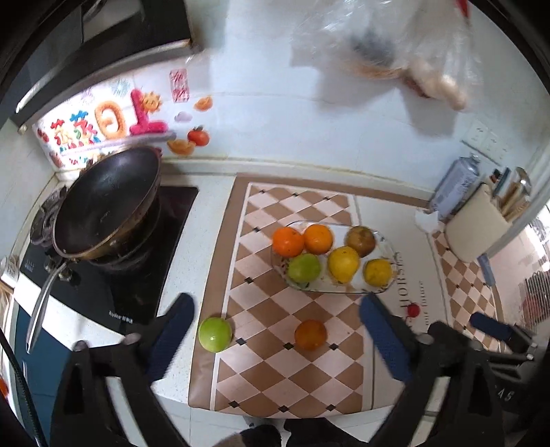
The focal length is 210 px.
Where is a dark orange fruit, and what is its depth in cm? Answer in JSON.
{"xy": [310, 334], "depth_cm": 30.4}
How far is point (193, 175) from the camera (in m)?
0.558
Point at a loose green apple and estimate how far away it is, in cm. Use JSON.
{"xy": [216, 334], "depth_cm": 29.7}
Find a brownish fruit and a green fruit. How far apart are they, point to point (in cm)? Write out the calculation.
Brownish fruit: pixel (360, 241), depth ≈ 39.6 cm
Green fruit: pixel (304, 268), depth ≈ 36.4 cm
Gap in the image plane ≈ 12.6 cm
Depth gap = 39.6 − 36.4 = 3.2 cm
Straight-line distance = √(gap in the image plane² + depth gap²) = √(12.6² + 3.2²) = 13.0 cm
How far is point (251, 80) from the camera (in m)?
0.354
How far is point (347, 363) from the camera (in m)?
0.319
